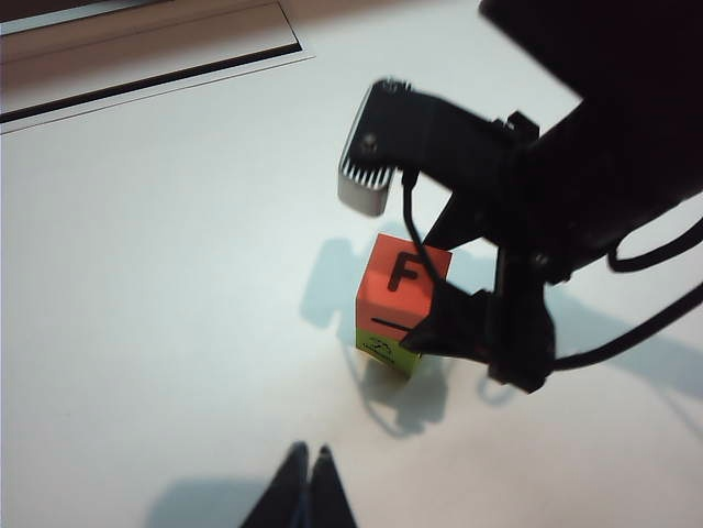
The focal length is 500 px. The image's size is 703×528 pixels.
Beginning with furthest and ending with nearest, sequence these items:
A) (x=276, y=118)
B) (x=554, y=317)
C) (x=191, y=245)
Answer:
(x=276, y=118)
(x=191, y=245)
(x=554, y=317)

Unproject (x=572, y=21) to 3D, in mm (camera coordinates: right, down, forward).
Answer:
(68, -78, 161)

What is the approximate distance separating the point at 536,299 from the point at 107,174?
0.430 metres

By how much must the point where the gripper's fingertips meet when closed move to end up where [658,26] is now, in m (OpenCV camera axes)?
(0.099, -0.110, 0.056)

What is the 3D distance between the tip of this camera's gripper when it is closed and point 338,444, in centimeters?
28.7

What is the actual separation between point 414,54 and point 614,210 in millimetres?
433

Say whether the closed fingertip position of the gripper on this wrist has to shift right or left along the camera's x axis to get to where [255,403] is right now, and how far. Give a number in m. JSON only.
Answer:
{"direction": "left", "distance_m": 0.071}

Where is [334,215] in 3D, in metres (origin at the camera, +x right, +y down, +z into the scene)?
(-0.025, -0.047, 0.467)

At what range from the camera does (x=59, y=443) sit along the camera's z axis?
1.199 ft

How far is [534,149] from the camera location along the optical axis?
0.234 metres

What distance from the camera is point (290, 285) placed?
43.1 cm

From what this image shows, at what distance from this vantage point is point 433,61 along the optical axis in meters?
0.572

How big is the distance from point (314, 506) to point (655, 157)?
0.172 meters

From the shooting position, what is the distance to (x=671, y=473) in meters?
0.359

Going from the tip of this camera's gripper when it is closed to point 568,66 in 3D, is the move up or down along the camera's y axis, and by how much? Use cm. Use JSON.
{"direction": "up", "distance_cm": 10.6}

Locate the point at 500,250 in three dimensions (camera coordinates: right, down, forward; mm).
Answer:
(70, -8, 251)

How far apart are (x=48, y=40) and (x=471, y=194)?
23.17 inches

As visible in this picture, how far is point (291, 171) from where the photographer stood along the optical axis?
492 mm

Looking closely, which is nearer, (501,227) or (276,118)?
(501,227)

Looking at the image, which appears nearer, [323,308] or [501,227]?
[501,227]

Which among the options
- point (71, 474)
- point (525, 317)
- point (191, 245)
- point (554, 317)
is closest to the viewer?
point (525, 317)

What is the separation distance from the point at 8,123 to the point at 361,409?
1.537ft

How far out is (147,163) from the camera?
49.5cm

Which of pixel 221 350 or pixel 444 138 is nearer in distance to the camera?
pixel 444 138

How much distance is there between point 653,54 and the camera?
157 millimetres

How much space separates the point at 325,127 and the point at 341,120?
0.061 ft

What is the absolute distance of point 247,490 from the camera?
1.153 ft
